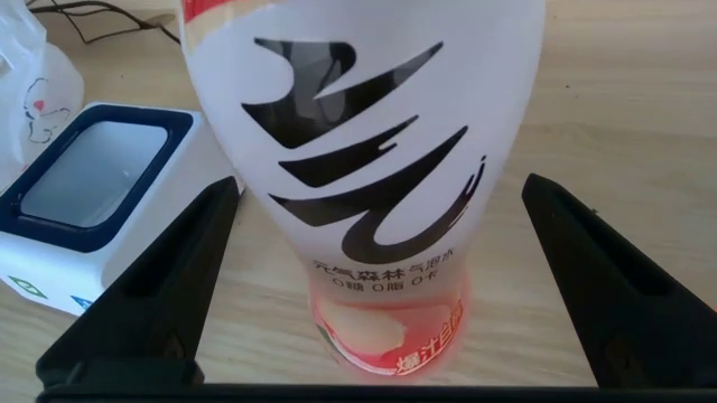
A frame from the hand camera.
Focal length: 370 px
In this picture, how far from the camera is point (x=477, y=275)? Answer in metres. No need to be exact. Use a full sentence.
The estimated depth of point (x=477, y=275) from the camera is 0.20 m.
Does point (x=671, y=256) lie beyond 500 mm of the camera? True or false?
False
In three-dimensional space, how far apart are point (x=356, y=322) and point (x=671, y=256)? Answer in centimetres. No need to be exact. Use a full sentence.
Point (x=356, y=322) and point (x=671, y=256) are 18 cm apart.
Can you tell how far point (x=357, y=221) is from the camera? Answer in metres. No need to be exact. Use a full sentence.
The estimated depth of point (x=357, y=221) from the camera is 0.07 m.
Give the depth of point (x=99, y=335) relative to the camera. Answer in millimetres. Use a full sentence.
The distance from the camera to point (x=99, y=335) is 67 mm.
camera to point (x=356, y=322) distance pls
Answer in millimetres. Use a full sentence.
Relative to the camera, point (x=356, y=322) sits at a depth of 111 mm.
